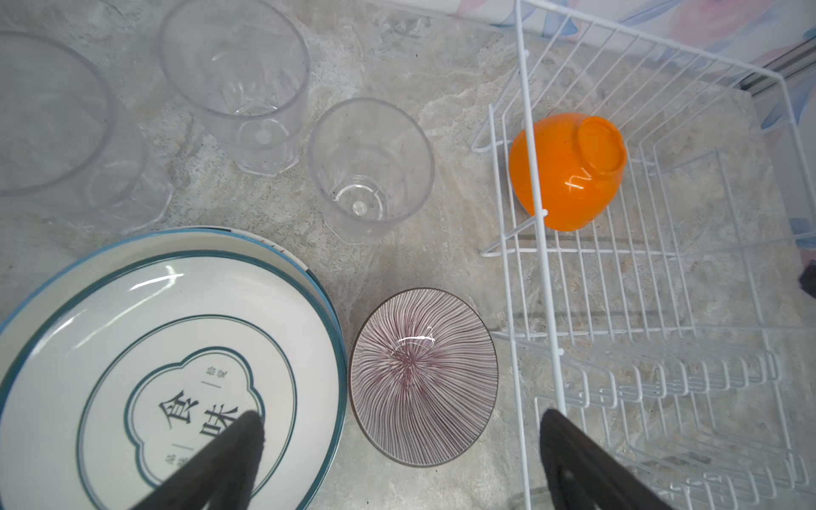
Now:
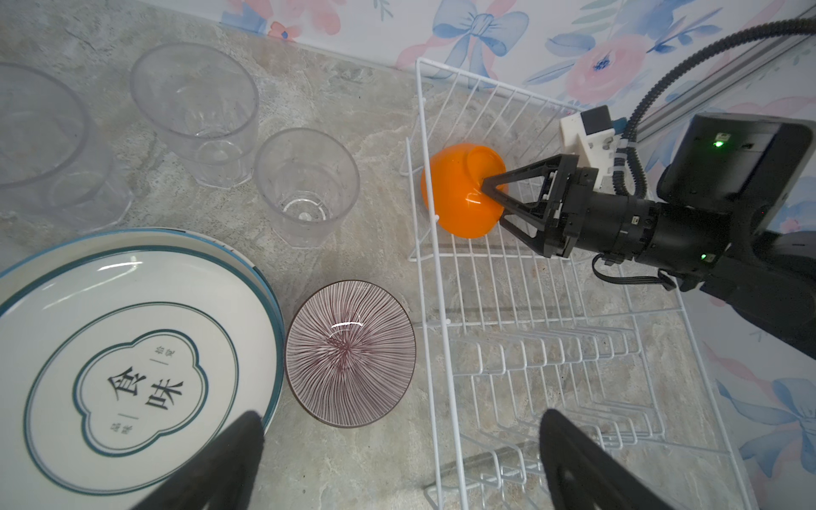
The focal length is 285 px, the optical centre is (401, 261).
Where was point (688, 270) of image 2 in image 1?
moved
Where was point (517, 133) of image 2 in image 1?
[605, 91]
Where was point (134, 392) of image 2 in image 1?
[187, 419]
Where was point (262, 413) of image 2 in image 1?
[326, 444]
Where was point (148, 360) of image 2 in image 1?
[199, 382]
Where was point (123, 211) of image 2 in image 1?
[164, 206]
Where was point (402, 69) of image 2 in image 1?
[465, 16]
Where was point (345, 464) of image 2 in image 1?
[411, 489]
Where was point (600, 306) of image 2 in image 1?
[702, 305]
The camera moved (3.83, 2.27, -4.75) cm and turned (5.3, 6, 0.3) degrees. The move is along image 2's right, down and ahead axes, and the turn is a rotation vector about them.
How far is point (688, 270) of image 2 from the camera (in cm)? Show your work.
Same point in image 1: it moved, so can't triangulate
Depth ≈ 24.4 cm
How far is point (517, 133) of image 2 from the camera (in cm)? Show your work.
Same point in image 1: (605, 91)
Lens distortion: small, but non-square pixels can throw off triangulation
Depth ≈ 49.6 cm
